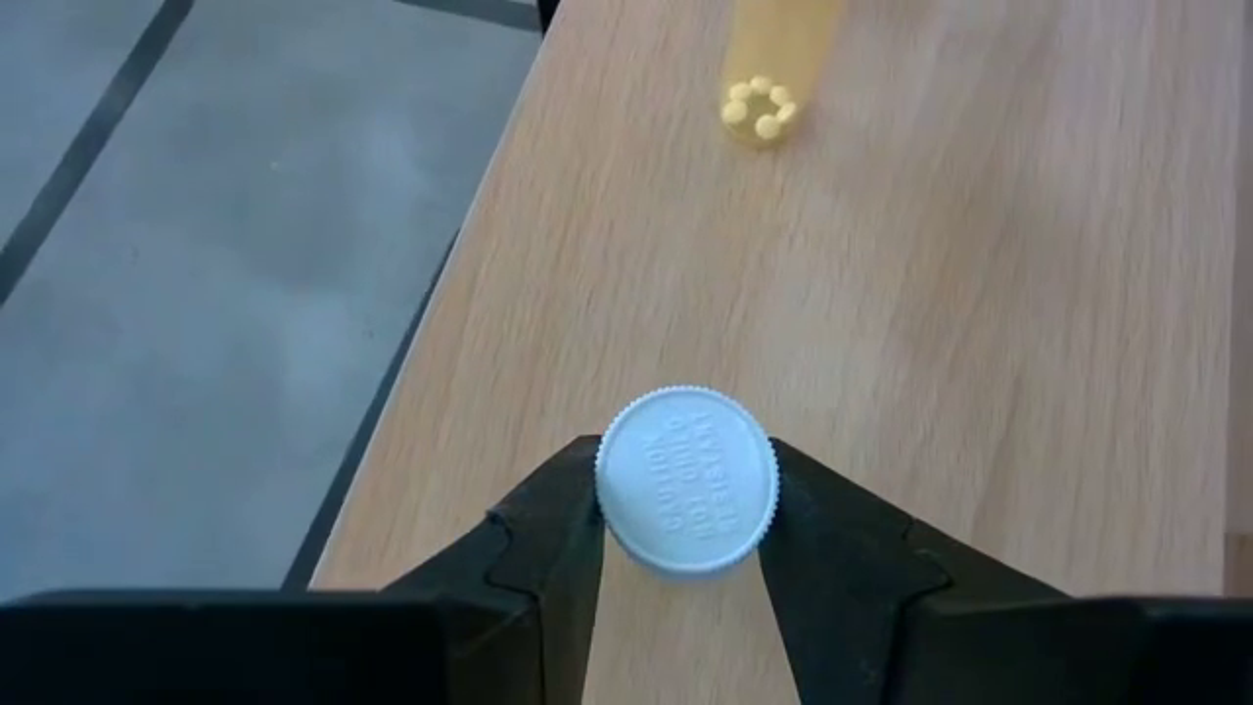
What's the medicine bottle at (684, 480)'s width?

2.5 cm

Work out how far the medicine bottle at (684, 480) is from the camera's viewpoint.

8.6 cm

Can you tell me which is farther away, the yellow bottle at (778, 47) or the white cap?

the yellow bottle

